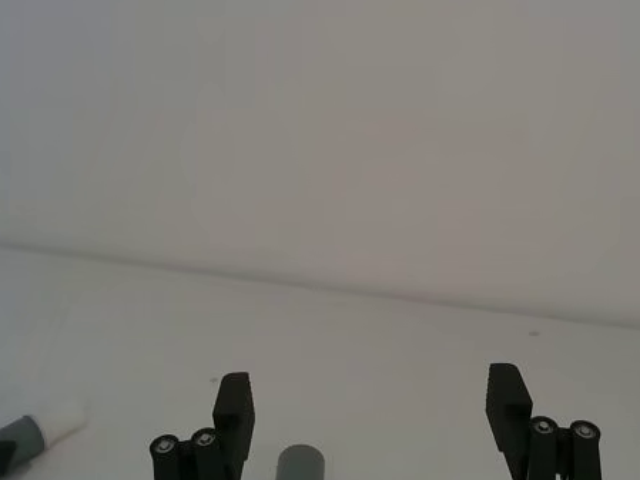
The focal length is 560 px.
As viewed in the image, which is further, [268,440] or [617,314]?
[617,314]

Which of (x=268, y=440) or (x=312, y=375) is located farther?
(x=312, y=375)

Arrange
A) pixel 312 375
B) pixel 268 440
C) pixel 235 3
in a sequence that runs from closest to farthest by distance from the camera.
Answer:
pixel 268 440 < pixel 312 375 < pixel 235 3

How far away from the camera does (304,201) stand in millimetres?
567

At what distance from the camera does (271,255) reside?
603mm

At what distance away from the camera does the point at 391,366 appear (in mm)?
426

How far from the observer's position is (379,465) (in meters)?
0.335

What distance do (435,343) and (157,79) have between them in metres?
0.364

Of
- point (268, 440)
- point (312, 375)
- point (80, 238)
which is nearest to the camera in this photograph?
point (268, 440)

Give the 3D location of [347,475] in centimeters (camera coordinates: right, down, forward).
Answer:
(1.6, 14.1, 32.8)

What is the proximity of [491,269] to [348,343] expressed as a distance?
173 mm

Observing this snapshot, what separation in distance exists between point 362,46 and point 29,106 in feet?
1.158

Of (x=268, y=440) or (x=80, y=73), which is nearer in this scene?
(x=268, y=440)

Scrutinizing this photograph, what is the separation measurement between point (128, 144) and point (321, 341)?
0.301 metres

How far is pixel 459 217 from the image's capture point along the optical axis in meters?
0.525

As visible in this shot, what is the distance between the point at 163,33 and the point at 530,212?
0.378 metres

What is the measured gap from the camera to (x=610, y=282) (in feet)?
1.664

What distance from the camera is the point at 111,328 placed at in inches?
19.57

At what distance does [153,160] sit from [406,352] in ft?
1.104

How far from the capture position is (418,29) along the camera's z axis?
1.527 ft

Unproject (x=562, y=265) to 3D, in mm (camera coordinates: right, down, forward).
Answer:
(228, 24, 515)

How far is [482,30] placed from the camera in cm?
45.4

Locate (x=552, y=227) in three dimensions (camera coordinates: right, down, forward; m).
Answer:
(0.213, -0.012, 0.503)
